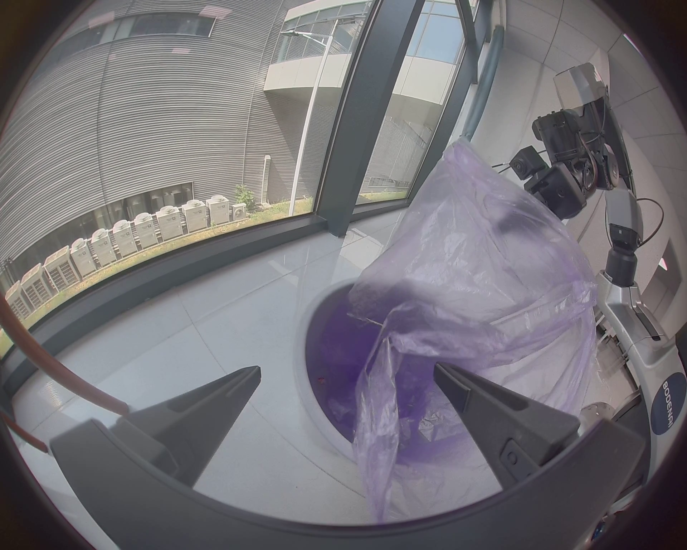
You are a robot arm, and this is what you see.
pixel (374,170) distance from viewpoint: 42.3 in.
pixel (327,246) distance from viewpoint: 29.3 in.
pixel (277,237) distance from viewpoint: 24.7 in.
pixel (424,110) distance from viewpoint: 43.2 in.
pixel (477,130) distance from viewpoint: 70.9 in.
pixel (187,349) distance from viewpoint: 11.7 in.
